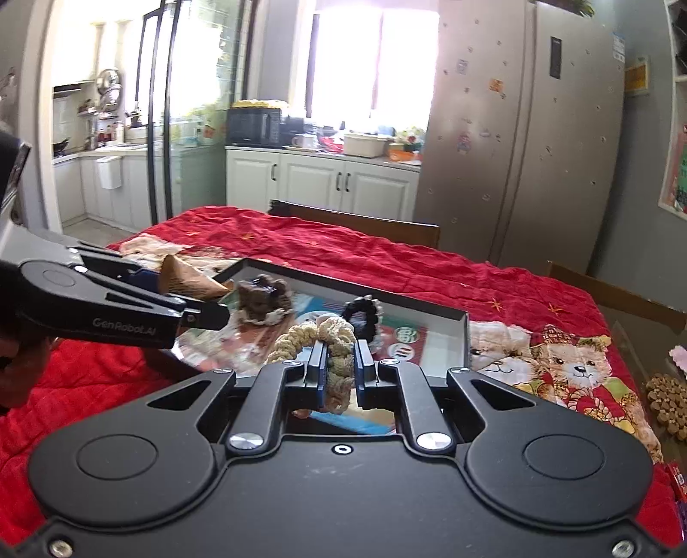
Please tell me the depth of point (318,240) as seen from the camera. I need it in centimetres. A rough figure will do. 61 centimetres
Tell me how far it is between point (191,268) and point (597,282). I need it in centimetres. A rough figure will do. 83 centimetres
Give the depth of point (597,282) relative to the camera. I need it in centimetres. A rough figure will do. 60 centimetres
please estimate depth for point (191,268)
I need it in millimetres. 208 millimetres
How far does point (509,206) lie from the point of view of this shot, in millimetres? 1247 millimetres
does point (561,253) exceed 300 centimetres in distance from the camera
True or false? False
